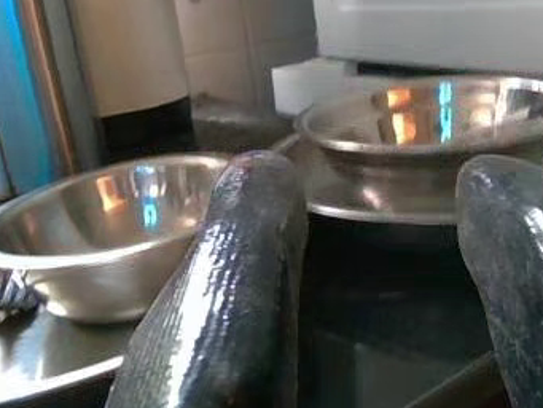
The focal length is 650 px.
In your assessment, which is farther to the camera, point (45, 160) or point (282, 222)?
point (45, 160)

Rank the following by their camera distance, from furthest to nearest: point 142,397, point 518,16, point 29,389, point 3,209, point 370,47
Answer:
1. point 370,47
2. point 518,16
3. point 3,209
4. point 29,389
5. point 142,397

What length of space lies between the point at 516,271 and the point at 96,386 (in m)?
0.146

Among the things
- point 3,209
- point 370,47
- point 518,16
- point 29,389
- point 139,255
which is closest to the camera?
point 29,389

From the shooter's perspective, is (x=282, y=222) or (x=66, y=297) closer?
(x=282, y=222)

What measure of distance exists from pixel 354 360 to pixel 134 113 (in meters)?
0.397

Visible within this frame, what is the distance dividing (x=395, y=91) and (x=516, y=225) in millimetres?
302

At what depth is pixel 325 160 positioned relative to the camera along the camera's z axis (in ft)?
1.040

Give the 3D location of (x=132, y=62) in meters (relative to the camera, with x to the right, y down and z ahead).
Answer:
(-0.120, -0.123, 0.552)

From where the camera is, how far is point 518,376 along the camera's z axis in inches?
2.99

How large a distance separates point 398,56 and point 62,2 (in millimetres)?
277

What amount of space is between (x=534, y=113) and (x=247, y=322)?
0.940 ft

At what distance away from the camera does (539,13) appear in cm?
40.8

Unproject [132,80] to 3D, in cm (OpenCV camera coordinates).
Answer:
(-12.0, -10.8, 55.4)

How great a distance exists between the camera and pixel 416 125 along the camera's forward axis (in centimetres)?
35.5

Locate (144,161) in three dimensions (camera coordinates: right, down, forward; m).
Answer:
(-0.064, -0.022, 0.327)

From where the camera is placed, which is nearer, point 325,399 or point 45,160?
point 325,399

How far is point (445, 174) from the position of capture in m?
0.281

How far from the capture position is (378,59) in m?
0.562

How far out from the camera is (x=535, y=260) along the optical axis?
0.071 meters

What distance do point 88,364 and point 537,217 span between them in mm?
208

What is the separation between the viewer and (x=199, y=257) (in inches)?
2.78

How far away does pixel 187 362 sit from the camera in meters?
0.060
